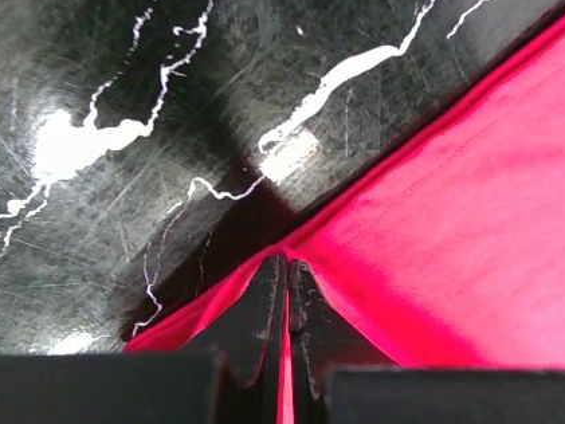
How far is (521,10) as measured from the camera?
151 mm

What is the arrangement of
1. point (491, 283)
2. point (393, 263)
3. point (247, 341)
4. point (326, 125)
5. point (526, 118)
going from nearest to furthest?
point (247, 341)
point (326, 125)
point (526, 118)
point (393, 263)
point (491, 283)

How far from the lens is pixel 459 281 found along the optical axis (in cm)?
22.7

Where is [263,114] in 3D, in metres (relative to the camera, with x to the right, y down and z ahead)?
(-0.005, -0.028, 0.148)

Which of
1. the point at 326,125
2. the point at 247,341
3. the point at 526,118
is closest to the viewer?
the point at 247,341

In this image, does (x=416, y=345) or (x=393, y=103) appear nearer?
(x=393, y=103)

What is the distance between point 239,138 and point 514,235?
13.3cm

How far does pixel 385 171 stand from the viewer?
175 millimetres

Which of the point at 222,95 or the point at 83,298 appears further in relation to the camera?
the point at 83,298

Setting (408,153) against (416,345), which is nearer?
(408,153)

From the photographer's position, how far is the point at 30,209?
0.476 feet

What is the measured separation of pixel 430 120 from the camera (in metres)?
0.17

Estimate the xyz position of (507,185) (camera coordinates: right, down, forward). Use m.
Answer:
(0.086, -0.010, 0.197)

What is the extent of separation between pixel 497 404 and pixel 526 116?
0.17 meters

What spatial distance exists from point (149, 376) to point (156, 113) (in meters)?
0.11

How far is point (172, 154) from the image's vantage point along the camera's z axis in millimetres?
147

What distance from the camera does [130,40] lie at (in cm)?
12.5

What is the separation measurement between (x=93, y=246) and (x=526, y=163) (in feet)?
0.51

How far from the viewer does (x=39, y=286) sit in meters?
0.16

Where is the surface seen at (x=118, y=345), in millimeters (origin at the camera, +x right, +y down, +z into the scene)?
(-58, 48, 188)

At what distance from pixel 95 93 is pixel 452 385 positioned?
0.12m

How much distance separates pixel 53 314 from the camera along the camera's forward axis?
17.0 cm

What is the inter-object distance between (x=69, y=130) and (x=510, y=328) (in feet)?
0.76
